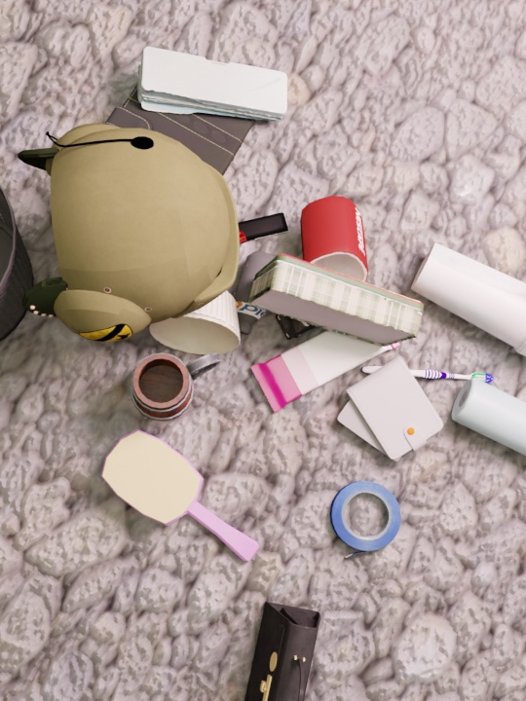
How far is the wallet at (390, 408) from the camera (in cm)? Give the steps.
Edges: (365, 376), (415, 450)
True span parallel to the image plane ~ 11.9 cm
Span in the image = sqrt((415 - 365)**2 + (450 - 376)**2) = 89 px
Focal length ~ 890 px
Distance from the camera = focal length * true span / span in the image = 890 * 11.9 / 89 = 119.0 cm
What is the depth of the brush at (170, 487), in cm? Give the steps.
Edges: (112, 449), (255, 556)
True span parallel to the image plane ~ 22.8 cm
Span in the image = sqrt((255 - 112)**2 + (556 - 449)**2) = 179 px
Distance from the camera = focal length * true span / span in the image = 890 * 22.8 / 179 = 113.4 cm
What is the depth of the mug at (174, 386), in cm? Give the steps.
Edges: (138, 363), (219, 363)
True span parallel to the image plane ~ 10.2 cm
Span in the image = 219 - 138 = 81 px
Distance from the camera = focal length * true span / span in the image = 890 * 10.2 / 81 = 112.1 cm
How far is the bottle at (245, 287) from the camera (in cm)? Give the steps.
Edges: (256, 251), (245, 335)
True span parallel to the image plane ~ 11.3 cm
Span in the image = sqrt((256 - 245)**2 + (335 - 251)**2) = 85 px
Distance from the camera = focal length * true span / span in the image = 890 * 11.3 / 85 = 118.3 cm
